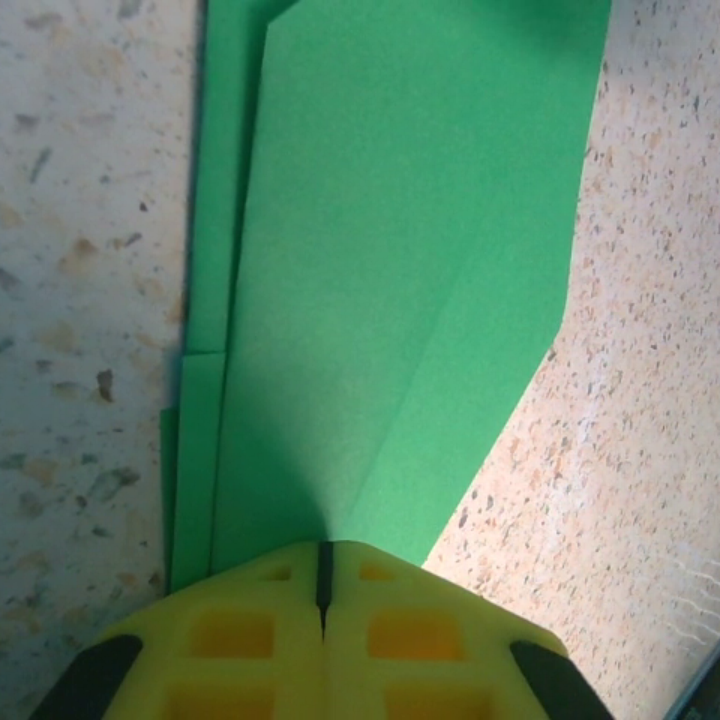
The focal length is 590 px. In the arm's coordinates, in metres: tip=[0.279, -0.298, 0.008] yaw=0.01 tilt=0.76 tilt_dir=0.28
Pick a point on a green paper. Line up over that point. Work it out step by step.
Green paper: at (422, 135)
Where the gripper would land: (314, 567)
Error right in the image ≈ 0.021 m
Error up in the image ≈ 0.066 m
Image right, in the arm's axes = (cos(yaw), sin(yaw)) = (cos(0.01), sin(0.01)) = (1.000, 0.010)
Image up, in the arm's axes = (-sin(yaw), cos(yaw)) = (-0.010, 1.000)
Move = error right × image right + error up × image up = 0.021 × (1.000, 0.010) + 0.066 × (-0.010, 1.000) = (0.020, 0.066) m
Target = tip + move = (0.279, -0.298) + (0.020, 0.066) = (0.299, -0.232) m
Length of the move = √(0.020² + 0.066²) = 0.069 m
Lined up before moving (within 0.02 m)? 0.069 ≥ 0.02, so no
